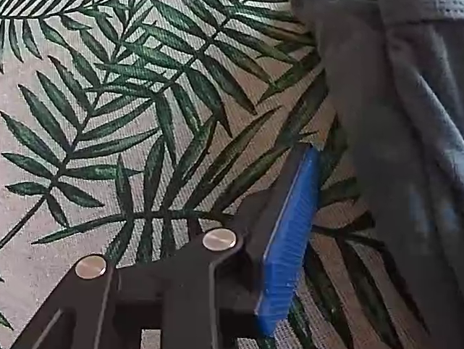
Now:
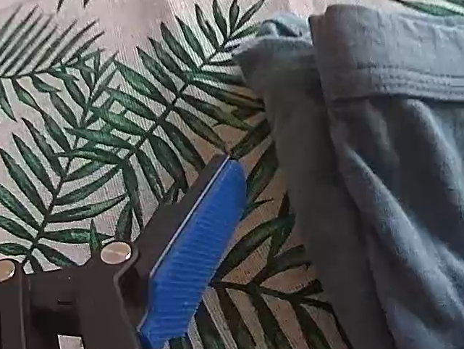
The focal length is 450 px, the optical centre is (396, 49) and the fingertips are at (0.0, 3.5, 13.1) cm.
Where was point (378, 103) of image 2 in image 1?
[440, 28]
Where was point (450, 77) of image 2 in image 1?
out of view
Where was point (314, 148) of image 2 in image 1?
[370, 71]
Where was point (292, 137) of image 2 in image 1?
[346, 61]
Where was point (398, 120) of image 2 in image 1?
[458, 46]
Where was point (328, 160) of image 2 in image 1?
[386, 84]
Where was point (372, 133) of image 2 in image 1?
[434, 56]
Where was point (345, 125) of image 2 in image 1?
[407, 47]
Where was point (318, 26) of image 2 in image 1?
out of view
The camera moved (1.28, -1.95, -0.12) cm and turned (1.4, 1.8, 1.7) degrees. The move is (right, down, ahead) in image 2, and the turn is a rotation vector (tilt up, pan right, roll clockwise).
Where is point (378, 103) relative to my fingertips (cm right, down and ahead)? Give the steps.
In image 1: (440, 28)
Lens distortion: small
Without the rotation = (440, 28) rotated by (-1.4, -1.8, -1.7) degrees = (425, 38)
Disparity in y = 38 − 103 = -65 px
Pixels from centre = 38 − 49 = -11 px
Depth = (focal length × move down − pixels from centre × move ahead) ÷ disparity = (450 × (-1.95) − (-11) × (-0.12)) ÷ (-65) = (-877.5 − 1.32) ÷ (-65) = -878.82 ÷ (-65) = 13.5 cm
Right of the camera = (x − centre x) × depth ÷ focal length = (378 − 396) × 13.5 ÷ 450 = -0.5 cm
Down from the camera = (y − centre y) × depth ÷ focal length = (103 − 49) × 13.5 ÷ 450 = 1.6 cm
From the fingertips = (right, down, depth) − fingertips = (-0.5, 1.6, 13.5) − (0.0, 3.5, 13.1) = (-0.5, -1.9, 0.4) cm
Would the fingertips close on that exact spot? maybe
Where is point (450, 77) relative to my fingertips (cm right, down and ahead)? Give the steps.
In image 1: out of view, so can't triangulate
Depth ≈ 13.9 cm
Right of the camera = (x − centre x) × depth ÷ focal length = (450 − 396) × 13.9 ÷ 450 = 1.7 cm
Down from the camera = (y − centre y) × depth ÷ focal length = (77 − 49) × 13.9 ÷ 450 = 0.9 cm
From the fingertips = (right, down, depth) − fingertips = (1.7, 0.9, 13.9) − (0.0, 3.5, 13.1) = (1.7, -2.6, 0.8) cm
Would the fingertips close on that exact spot? no
